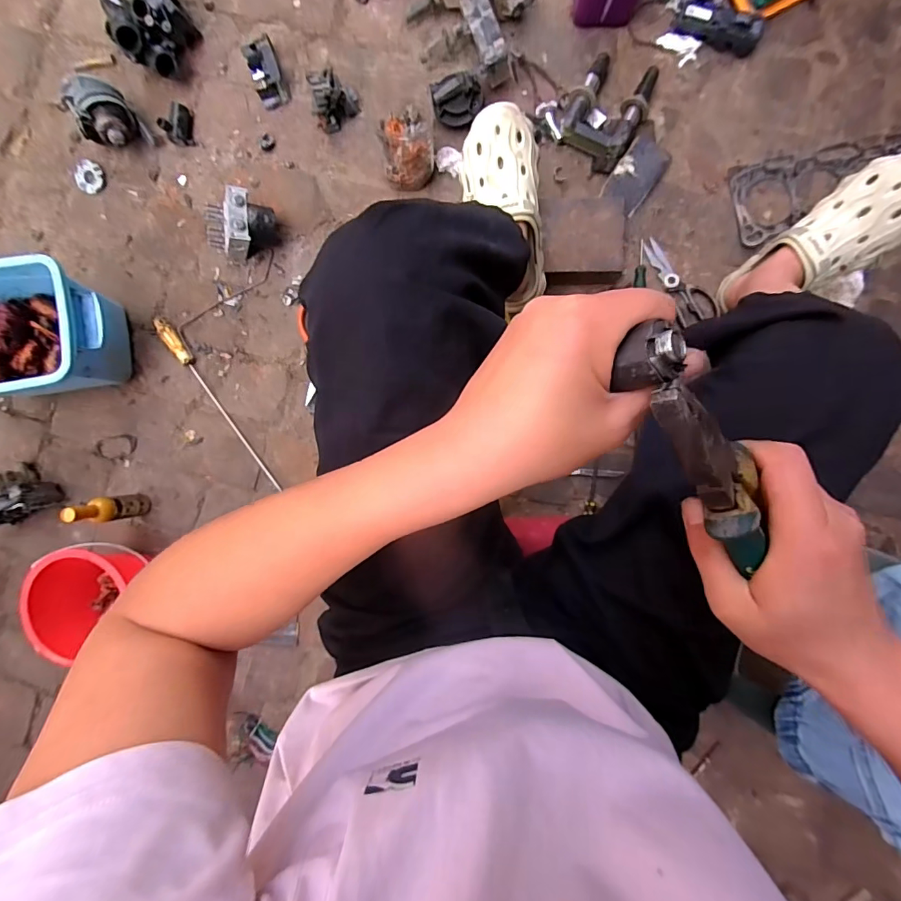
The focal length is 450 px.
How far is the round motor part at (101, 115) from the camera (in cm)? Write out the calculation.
Edge pixels: (72, 75), (125, 147)
True size ≈ 14.9 cm
Apparent size = √((125 − 72)² + (147 − 75)²) = 89 px
Depth = focal length × true size ÷ apparent size = 450 × 14.9 ÷ 89 = 75.3 cm
